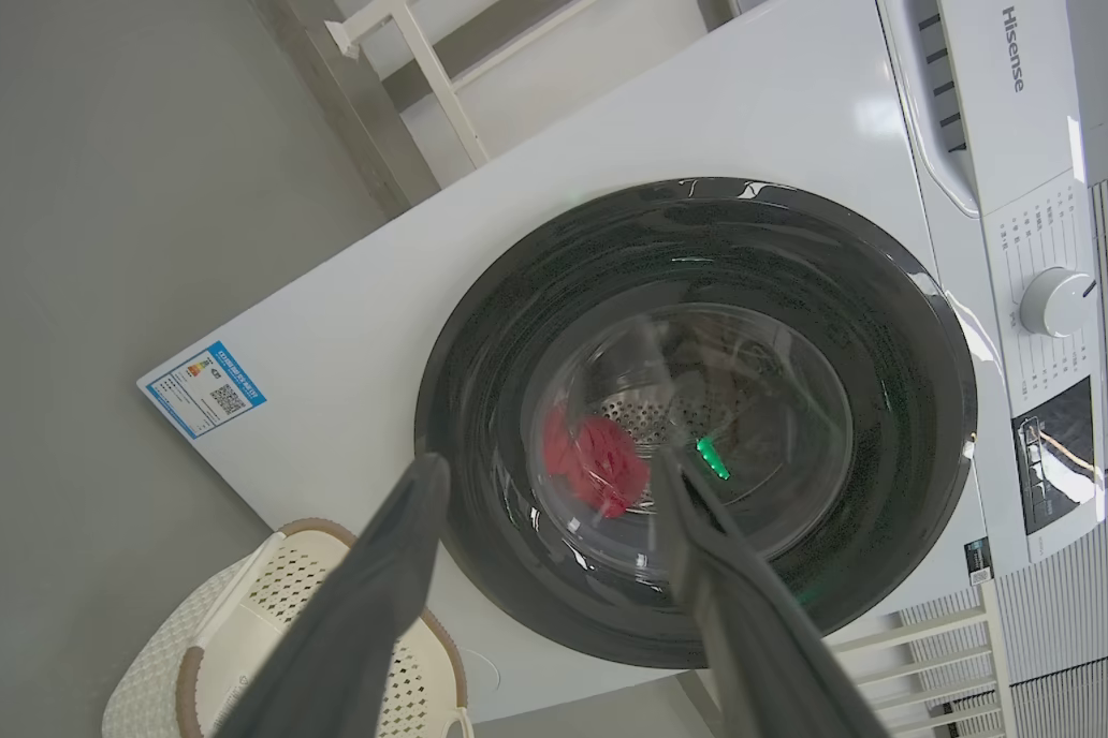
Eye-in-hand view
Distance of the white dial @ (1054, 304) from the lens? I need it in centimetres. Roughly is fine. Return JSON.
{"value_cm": 38}

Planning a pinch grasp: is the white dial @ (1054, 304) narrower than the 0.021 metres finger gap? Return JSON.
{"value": false}

